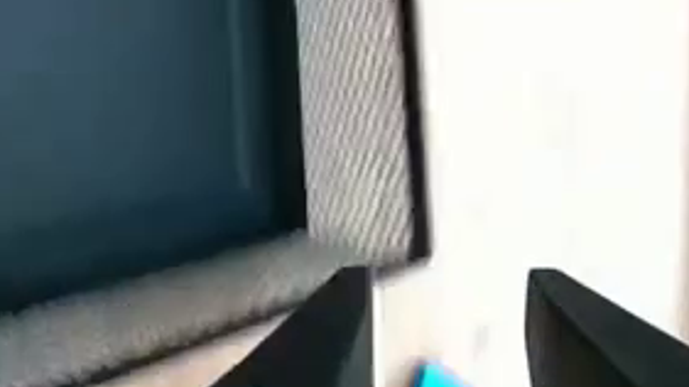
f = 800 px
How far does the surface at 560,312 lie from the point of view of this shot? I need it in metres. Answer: 0.089m
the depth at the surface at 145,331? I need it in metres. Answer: 0.168m
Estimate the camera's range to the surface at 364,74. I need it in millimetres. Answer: 211mm
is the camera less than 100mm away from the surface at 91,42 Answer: no
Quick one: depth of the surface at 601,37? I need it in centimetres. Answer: 33.6cm
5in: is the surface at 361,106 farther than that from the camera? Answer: yes
